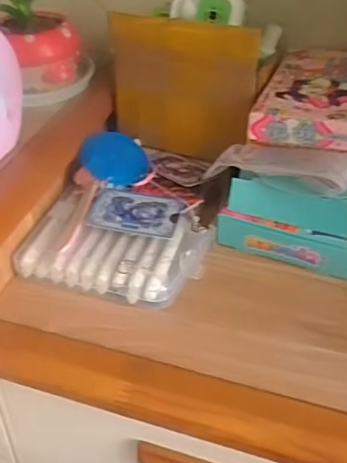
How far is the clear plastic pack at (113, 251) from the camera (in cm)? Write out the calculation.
Opposite edges: (30, 234), (199, 270)
Physical span ~ 17.5 cm
Span in pixels = sqrt((199 - 30)**2 + (270 - 234)**2) = 173 px
Focal length ~ 540 px
Depth = focal length * physical span / span in pixels = 540 * 17.5 / 173 = 54.6 cm
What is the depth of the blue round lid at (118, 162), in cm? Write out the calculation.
Opposite edges: (78, 159), (148, 159)
Physical span ~ 7.8 cm
Span in pixels = 148 - 78 = 70 px
Depth = focal length * physical span / span in pixels = 540 * 7.8 / 70 = 60.2 cm
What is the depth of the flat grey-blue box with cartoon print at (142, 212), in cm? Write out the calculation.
Opposite edges: (91, 205), (179, 219)
Physical span ~ 9.0 cm
Span in pixels = sqrt((179 - 91)**2 + (219 - 205)**2) = 89 px
Depth = focal length * physical span / span in pixels = 540 * 9.0 / 89 = 54.6 cm
